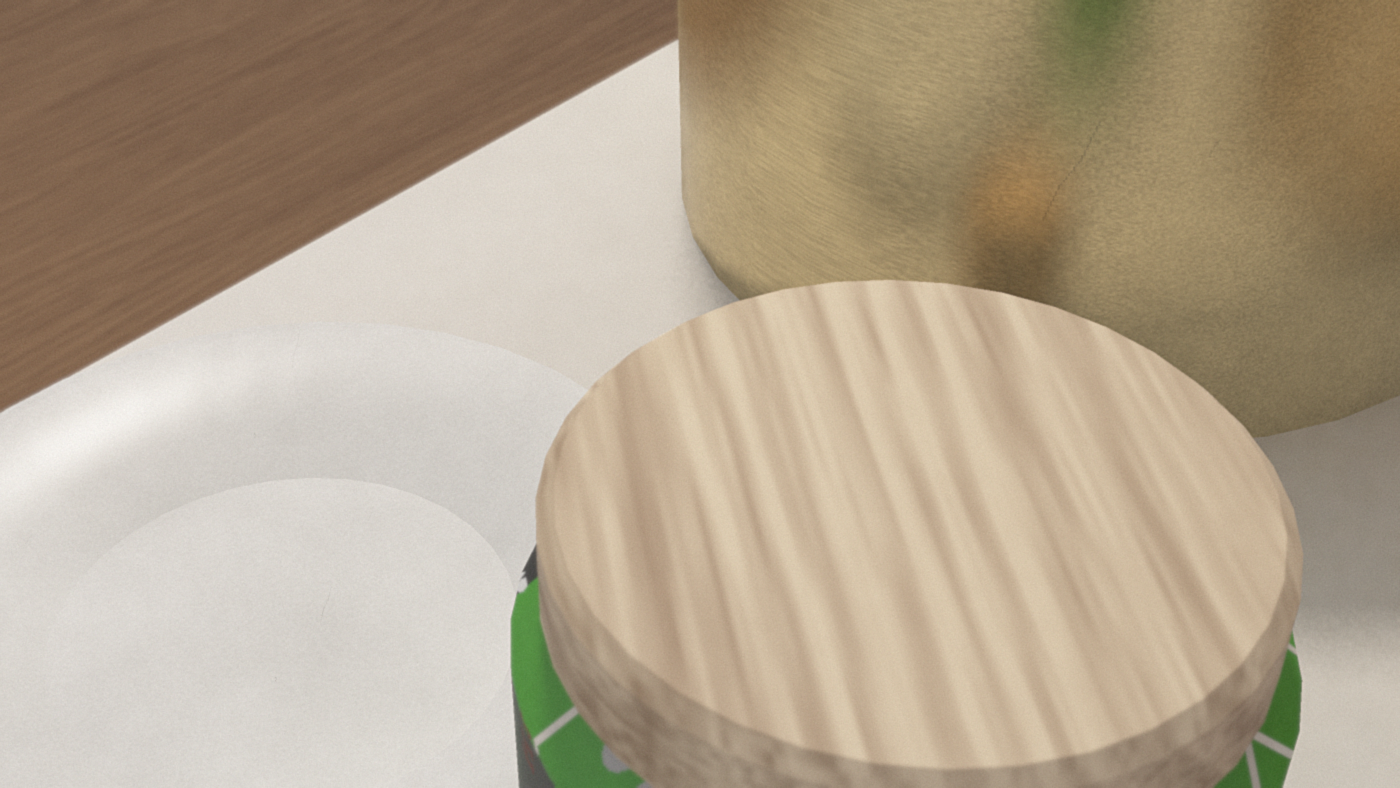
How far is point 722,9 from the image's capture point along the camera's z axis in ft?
1.311

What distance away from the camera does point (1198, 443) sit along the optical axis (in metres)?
0.213

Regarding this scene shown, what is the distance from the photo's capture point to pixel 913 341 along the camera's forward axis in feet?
0.742

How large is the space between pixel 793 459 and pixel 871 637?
27 mm

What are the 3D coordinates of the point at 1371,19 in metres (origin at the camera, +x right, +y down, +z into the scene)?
(0.116, -0.065, 0.341)

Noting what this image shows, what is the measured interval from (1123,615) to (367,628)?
19.0 cm

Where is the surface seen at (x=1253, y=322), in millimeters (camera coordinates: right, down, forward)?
(107, -14, 382)

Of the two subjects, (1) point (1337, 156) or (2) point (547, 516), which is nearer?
(2) point (547, 516)

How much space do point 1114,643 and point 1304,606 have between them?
0.625 feet

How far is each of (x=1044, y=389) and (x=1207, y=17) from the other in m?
0.143

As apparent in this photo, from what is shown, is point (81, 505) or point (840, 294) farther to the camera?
point (81, 505)

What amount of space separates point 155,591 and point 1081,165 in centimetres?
18.6

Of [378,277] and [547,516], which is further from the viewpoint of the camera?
[378,277]

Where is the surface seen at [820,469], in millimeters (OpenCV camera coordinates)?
(13, 8, 208)

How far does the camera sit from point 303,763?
327 millimetres

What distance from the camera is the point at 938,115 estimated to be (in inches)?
14.42

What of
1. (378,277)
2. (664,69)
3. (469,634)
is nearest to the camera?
(469,634)

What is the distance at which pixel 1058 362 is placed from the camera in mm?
224

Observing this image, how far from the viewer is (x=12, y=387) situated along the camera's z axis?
5.681 feet

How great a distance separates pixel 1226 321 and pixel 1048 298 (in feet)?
0.114

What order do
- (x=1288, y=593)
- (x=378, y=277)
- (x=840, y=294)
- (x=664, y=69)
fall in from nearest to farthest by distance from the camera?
(x=1288, y=593) < (x=840, y=294) < (x=378, y=277) < (x=664, y=69)

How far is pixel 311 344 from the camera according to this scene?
396mm

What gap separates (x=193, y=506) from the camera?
0.376 m
